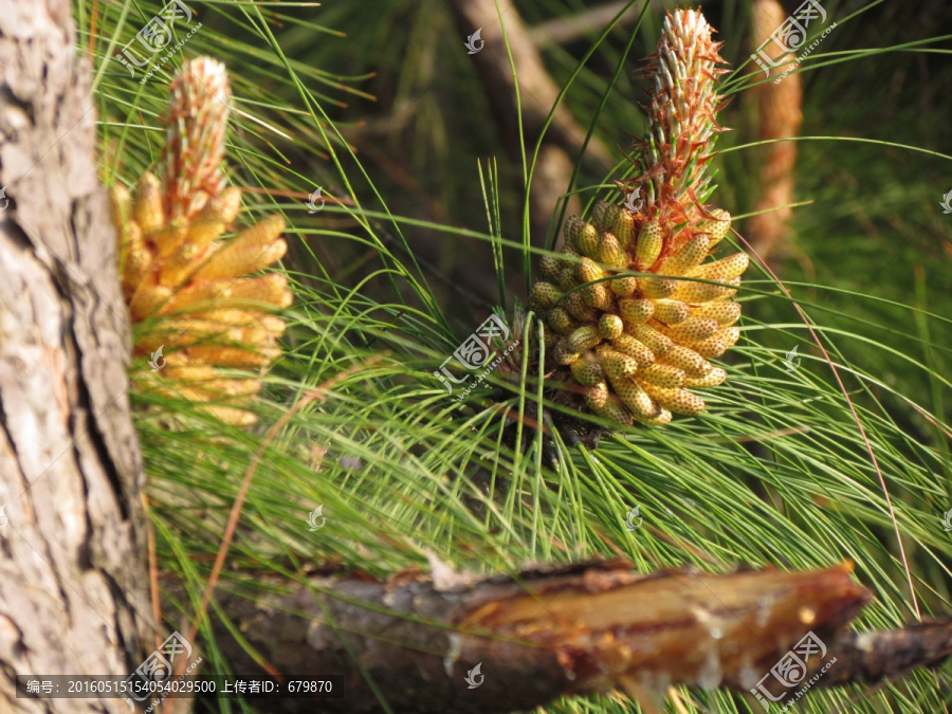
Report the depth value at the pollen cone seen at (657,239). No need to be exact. Approximately 32 centimetres
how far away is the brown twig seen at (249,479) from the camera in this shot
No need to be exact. Approximately 26 centimetres
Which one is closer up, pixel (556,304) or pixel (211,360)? Pixel (211,360)
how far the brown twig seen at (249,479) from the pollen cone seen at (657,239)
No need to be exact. Approximately 12 centimetres
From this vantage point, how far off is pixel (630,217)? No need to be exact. Approximately 33 centimetres
